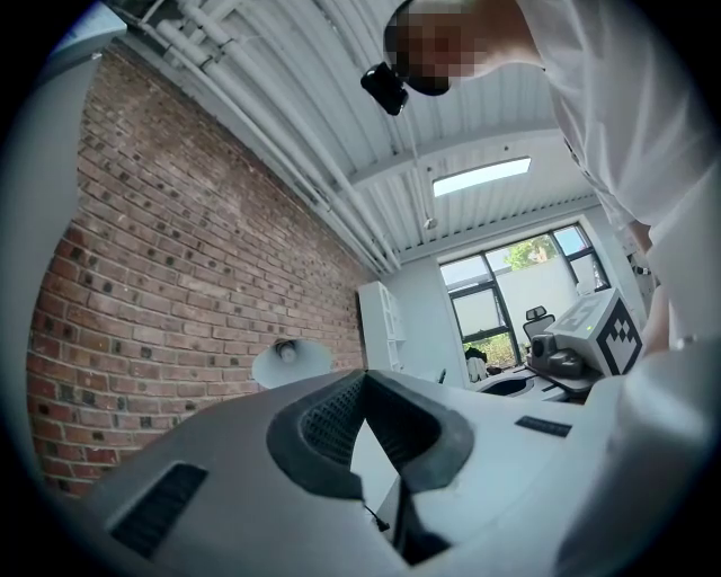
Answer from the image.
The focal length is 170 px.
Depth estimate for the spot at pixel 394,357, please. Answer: 177.7 centimetres
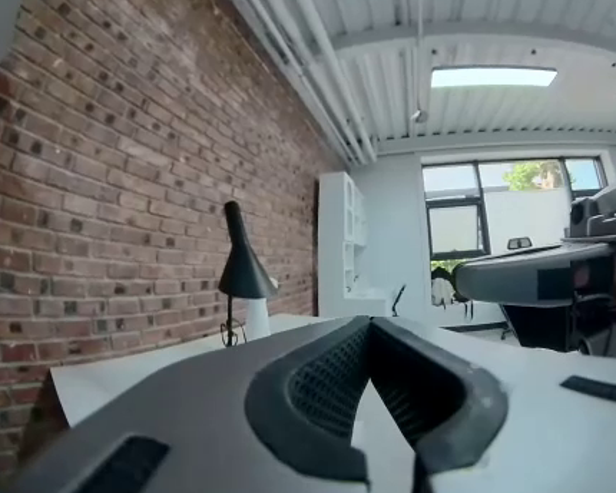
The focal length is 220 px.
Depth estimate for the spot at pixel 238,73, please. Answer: 108.1 centimetres
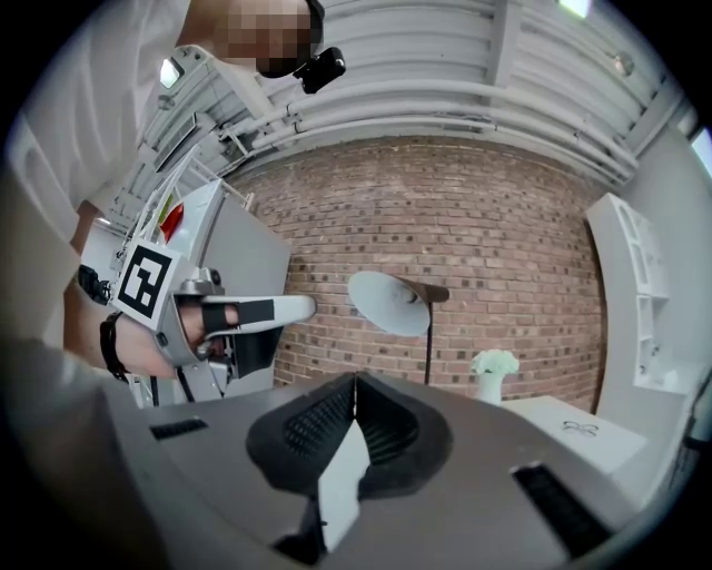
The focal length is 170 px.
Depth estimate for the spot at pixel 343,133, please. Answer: 125.3 centimetres
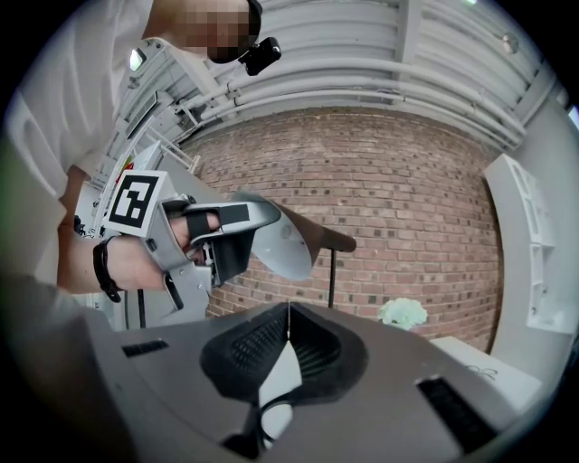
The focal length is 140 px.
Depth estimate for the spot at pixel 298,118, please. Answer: 106.3 centimetres
